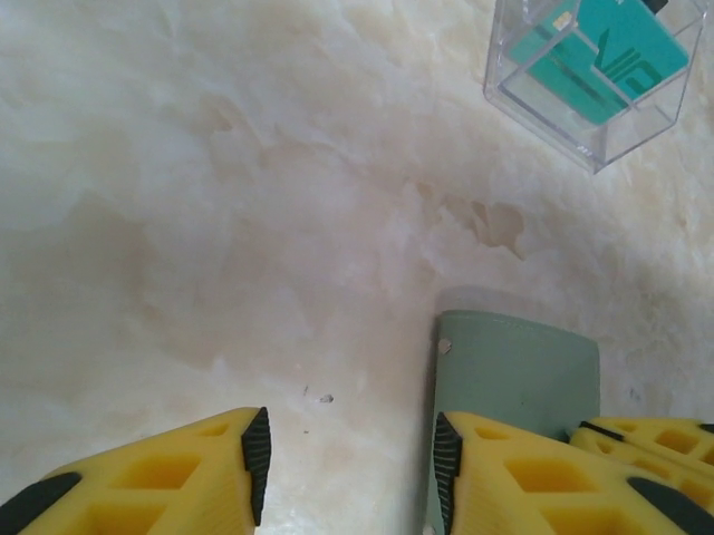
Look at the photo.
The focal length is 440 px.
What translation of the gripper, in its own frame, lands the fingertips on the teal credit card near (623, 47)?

14.2 centimeters to the right, 7.8 centimeters up and 18.9 centimeters forward

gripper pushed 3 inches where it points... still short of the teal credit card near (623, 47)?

yes

